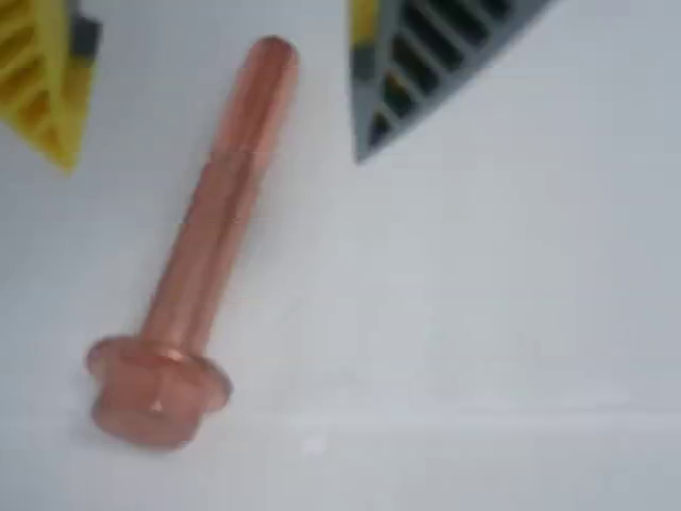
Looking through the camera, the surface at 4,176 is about 15.0 cm away.
